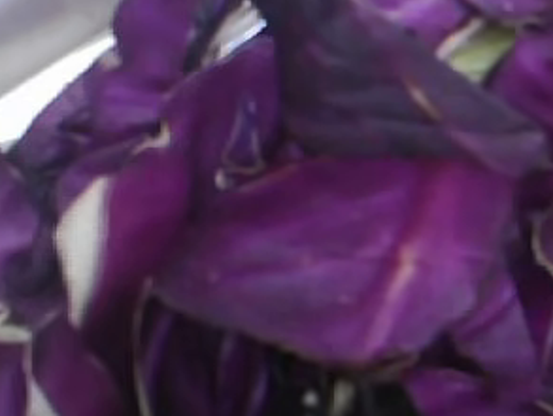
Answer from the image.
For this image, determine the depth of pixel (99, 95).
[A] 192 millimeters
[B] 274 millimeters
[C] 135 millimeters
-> [C] 135 millimeters
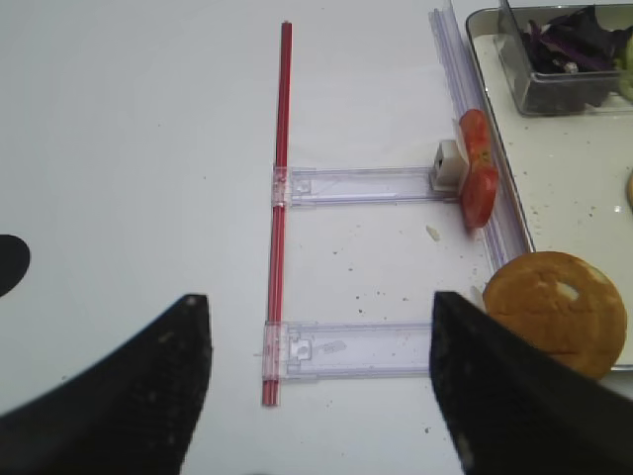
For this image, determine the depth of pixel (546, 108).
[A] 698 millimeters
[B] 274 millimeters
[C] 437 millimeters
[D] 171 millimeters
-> [C] 437 millimeters
